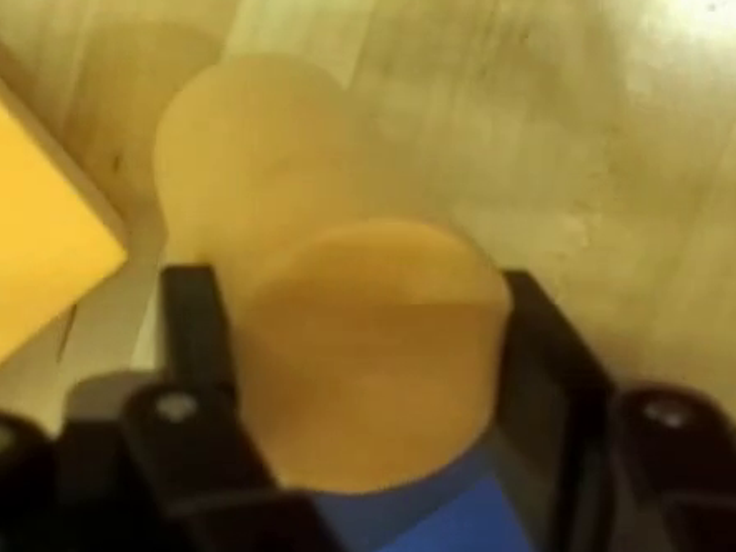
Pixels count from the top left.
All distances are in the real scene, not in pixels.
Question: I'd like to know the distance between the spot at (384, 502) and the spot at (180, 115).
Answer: 9.1 cm

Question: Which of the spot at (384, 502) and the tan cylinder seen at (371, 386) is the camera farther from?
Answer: the spot at (384, 502)

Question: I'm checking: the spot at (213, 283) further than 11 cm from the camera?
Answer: yep

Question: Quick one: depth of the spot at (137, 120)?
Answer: 24.2 cm

